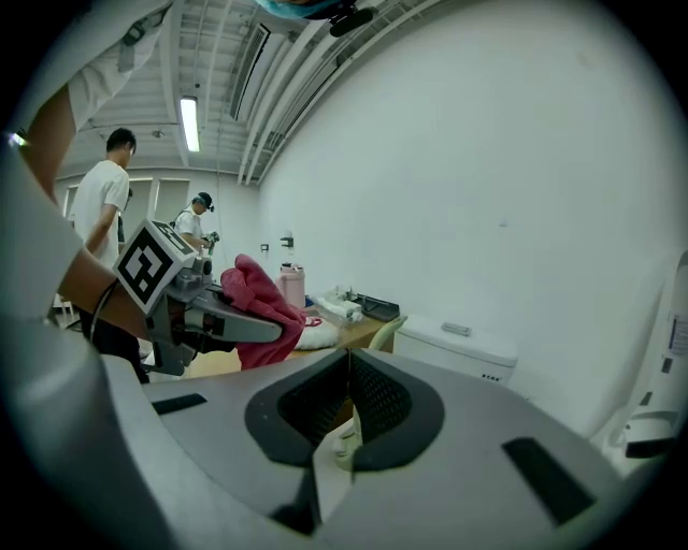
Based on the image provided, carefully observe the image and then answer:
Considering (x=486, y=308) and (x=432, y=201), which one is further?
(x=432, y=201)

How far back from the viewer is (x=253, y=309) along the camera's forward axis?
0.509ft

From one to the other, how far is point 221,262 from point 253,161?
2.222 meters

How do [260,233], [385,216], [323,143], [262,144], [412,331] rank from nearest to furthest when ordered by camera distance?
[412,331] → [385,216] → [323,143] → [262,144] → [260,233]

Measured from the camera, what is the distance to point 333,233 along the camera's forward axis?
1144 mm

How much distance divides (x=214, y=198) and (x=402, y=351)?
4.522 metres

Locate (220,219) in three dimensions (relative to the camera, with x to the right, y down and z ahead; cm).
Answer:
(-284.7, -116.0, 307.8)

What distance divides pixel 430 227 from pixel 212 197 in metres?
4.421

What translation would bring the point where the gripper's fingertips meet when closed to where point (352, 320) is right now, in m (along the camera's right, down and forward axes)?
(0.036, 0.169, 0.587)

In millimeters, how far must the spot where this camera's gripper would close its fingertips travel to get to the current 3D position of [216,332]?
123

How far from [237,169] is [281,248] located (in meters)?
2.829

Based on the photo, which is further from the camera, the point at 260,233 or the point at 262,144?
the point at 260,233

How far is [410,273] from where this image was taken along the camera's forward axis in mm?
697

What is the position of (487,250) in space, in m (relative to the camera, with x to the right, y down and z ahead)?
(0.492, -0.068, 0.453)

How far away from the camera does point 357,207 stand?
0.938 meters

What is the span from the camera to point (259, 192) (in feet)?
11.357

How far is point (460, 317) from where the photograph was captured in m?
0.525

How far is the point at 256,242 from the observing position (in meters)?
3.513

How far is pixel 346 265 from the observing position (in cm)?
105.0

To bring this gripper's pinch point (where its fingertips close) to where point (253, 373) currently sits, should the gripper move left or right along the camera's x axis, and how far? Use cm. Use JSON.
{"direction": "left", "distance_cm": 3.7}

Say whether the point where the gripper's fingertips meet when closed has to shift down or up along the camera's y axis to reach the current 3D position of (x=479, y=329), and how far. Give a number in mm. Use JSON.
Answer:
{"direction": "down", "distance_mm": 160}

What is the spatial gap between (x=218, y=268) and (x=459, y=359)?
4.134 meters

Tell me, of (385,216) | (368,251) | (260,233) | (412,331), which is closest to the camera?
(412,331)

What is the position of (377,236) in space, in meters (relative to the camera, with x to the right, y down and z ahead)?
(0.171, -0.177, 0.832)

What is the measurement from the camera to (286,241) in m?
1.919

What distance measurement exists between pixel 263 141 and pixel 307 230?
1815 mm
